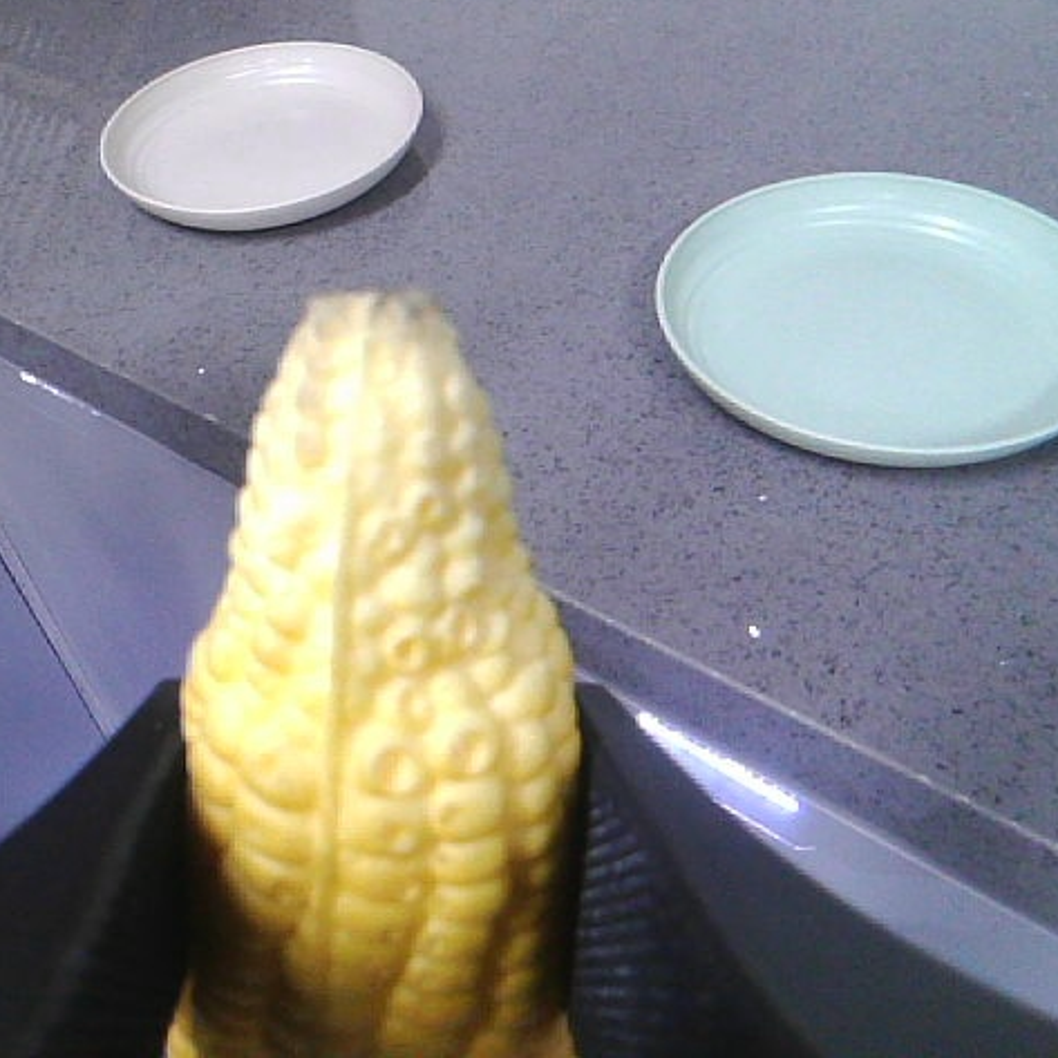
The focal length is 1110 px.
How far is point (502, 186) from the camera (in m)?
0.653
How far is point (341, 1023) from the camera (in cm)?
9.2
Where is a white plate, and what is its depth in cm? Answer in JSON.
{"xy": [265, 130], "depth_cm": 73.7}
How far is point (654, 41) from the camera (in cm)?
76.8
